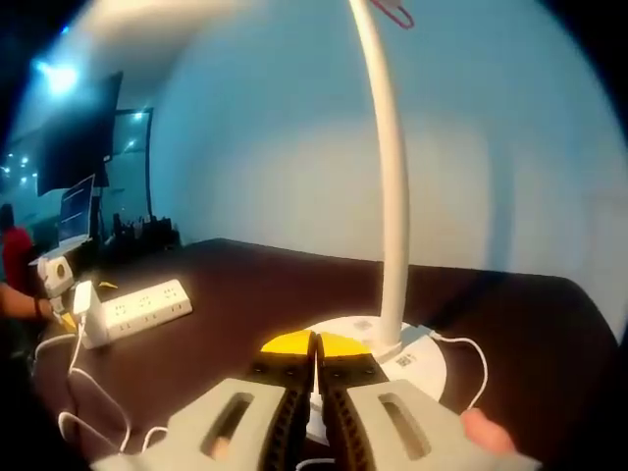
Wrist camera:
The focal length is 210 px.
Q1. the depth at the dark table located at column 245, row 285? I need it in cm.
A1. 35.2

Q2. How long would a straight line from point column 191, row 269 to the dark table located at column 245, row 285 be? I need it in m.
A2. 0.199

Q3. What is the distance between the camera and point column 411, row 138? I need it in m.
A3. 0.331

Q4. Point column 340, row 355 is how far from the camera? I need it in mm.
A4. 80

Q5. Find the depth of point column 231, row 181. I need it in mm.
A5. 699

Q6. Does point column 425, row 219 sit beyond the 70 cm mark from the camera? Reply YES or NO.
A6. NO.

